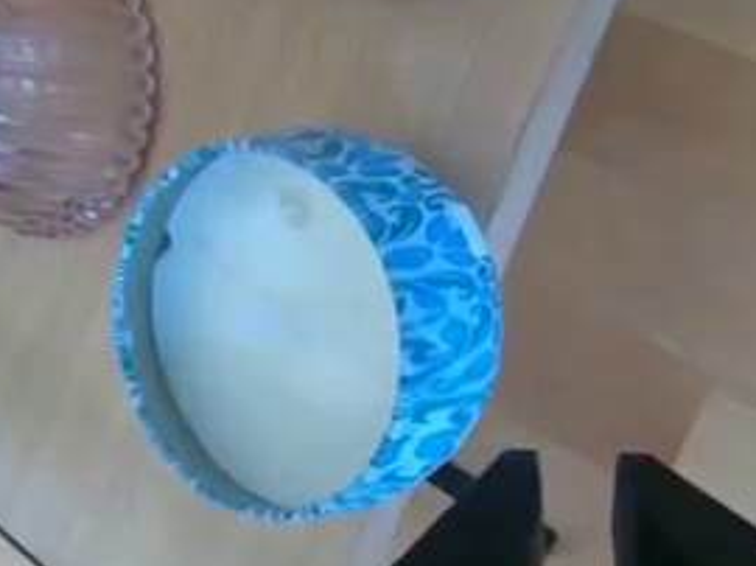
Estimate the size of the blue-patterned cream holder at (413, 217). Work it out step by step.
Real size ≈ 5.5 cm
Opposite edges: (279, 136), (338, 515)
Size in the image = √((338 − 279)² + (515 − 136)²) = 384 px
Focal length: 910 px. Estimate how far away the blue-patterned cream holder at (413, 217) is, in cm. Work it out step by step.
Depth = focal length × real size / size in the image = 910 × 5.5 / 384 = 13.0 cm
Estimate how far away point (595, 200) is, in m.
0.300
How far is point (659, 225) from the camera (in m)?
0.291
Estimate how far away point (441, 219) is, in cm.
13.0
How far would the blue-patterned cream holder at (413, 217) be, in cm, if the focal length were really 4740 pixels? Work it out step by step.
Depth = focal length × real size / size in the image = 4740 × 5.5 / 384 = 67.9 cm
